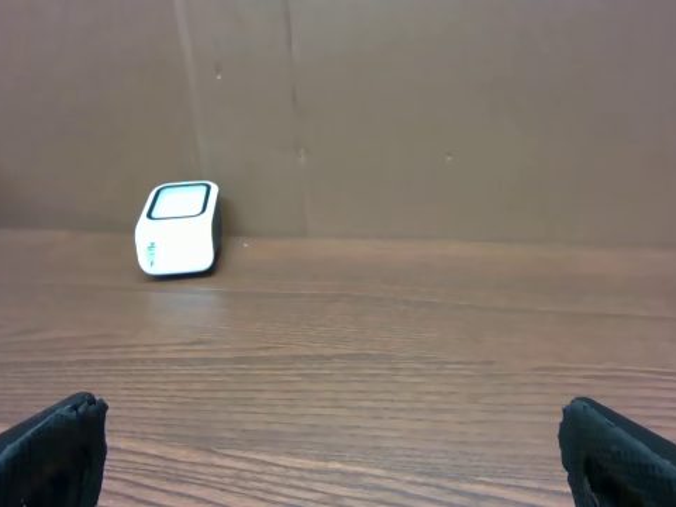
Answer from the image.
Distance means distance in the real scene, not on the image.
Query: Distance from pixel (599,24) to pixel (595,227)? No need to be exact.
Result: 0.24 metres
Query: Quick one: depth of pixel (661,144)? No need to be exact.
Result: 0.53 metres
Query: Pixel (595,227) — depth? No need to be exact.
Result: 0.58 metres
